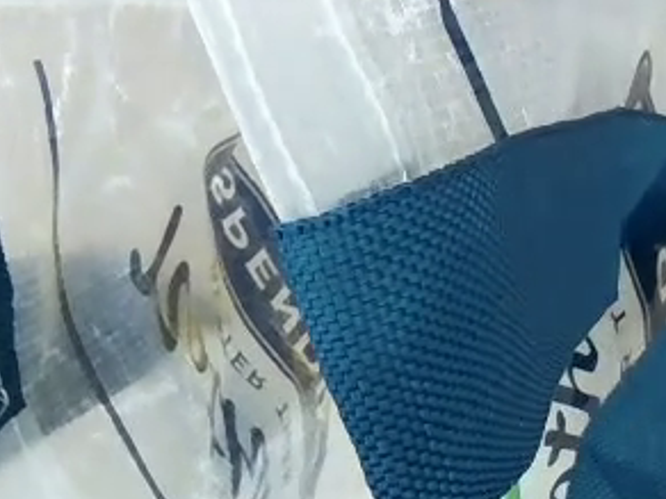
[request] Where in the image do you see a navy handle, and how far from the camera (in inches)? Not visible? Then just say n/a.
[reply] x=502, y=313, 3.8 inches
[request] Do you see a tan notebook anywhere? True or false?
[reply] false
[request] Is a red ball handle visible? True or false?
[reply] false
